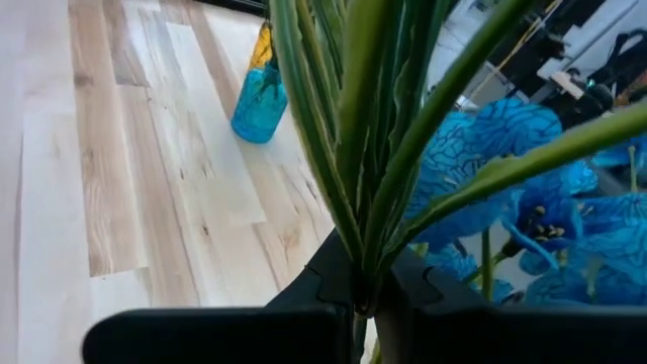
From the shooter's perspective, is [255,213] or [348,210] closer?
[348,210]

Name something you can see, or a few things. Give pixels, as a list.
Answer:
- blossoms (505, 192)

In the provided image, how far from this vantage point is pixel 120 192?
1.077ft

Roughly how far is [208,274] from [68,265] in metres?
0.113

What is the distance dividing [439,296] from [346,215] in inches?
1.14

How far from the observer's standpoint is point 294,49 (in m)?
0.076

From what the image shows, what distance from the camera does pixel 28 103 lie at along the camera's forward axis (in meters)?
0.345

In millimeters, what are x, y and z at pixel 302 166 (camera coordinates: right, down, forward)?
(-37, -25, 481)

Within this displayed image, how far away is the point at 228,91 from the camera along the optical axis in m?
0.512

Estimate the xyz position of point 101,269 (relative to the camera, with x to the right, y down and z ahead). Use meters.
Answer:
(-0.194, 0.074, 0.277)

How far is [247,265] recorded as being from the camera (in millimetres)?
341

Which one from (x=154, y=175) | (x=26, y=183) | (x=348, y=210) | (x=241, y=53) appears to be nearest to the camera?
(x=348, y=210)

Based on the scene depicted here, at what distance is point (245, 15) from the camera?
2.318ft

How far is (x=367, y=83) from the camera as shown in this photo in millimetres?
71

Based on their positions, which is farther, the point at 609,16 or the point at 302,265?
the point at 609,16

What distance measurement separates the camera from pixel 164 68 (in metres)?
0.478

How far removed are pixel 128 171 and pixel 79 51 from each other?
0.690 feet

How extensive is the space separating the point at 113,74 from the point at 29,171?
0.593 ft
